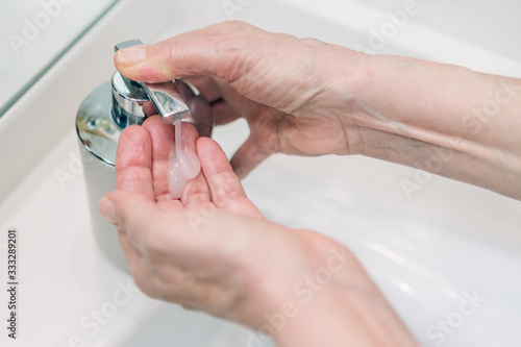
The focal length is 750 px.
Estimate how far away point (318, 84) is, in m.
0.482
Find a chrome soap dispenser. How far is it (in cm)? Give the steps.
Location: (109, 127)
Edge pixels: (95, 238), (141, 44)
Apparent span = √((141 − 95)² + (238 − 44)²) = 199 px
Real span ≈ 12.0 cm
Distance = focal length × real span / apparent span = 750 × 12.0 / 199 = 45.2 cm
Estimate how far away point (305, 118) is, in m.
0.518
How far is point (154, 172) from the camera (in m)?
0.468
